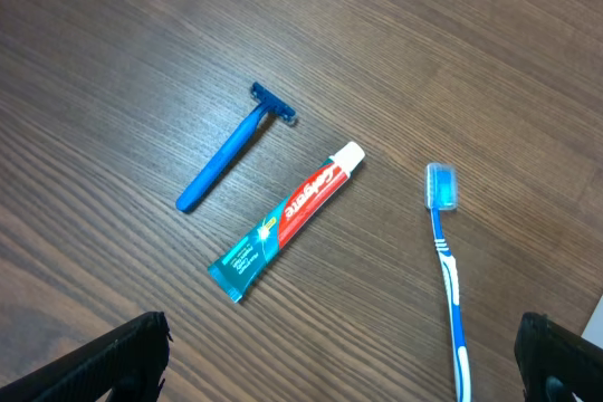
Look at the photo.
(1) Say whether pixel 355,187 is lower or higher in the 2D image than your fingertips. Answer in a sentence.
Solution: In the 2D image, pixel 355,187 appears higher than the fingertips.
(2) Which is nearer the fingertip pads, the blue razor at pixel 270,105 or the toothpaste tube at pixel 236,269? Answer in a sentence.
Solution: Of the two candidates, the blue razor at pixel 270,105 and the toothpaste tube at pixel 236,269, the one nearest the TCP is the toothpaste tube.
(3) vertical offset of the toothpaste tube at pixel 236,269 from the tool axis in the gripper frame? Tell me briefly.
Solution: Shift 0.086 metres down.
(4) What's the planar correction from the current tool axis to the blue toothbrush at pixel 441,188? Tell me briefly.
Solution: Move 0.076 metres right and 0.043 metres down.
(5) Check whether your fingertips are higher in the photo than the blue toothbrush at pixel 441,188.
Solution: No.
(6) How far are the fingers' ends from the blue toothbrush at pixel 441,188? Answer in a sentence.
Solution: The distance from the fingertips to the blue toothbrush at pixel 441,188 is 0.209 metres.
